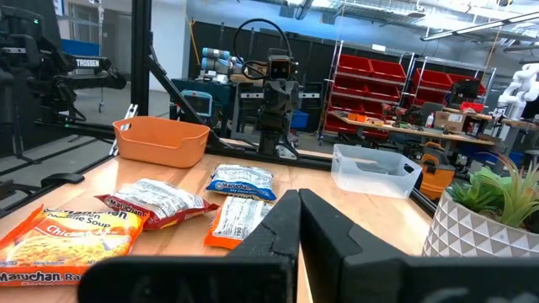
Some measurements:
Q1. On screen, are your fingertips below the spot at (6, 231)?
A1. No.

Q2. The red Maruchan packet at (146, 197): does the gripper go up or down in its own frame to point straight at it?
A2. To aim directly at the red Maruchan packet at (146, 197), the end effector must shift, in its own frame, down.

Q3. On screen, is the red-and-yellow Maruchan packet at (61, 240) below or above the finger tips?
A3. The red-and-yellow Maruchan packet at (61, 240) appears below the finger tips in the image.

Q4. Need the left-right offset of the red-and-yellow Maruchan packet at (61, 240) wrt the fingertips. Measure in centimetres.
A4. 23.8 cm left to line up with the red-and-yellow Maruchan packet at (61, 240).

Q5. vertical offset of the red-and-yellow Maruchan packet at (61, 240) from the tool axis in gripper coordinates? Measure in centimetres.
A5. The TCP, moving up or down in the tool frame to center on the red-and-yellow Maruchan packet at (61, 240), needs to go 13.7 cm down.

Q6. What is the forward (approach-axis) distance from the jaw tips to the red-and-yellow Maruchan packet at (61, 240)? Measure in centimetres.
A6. Close to 14.5 cm.

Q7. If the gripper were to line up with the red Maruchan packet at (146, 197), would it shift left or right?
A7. Left for the red Maruchan packet at (146, 197).

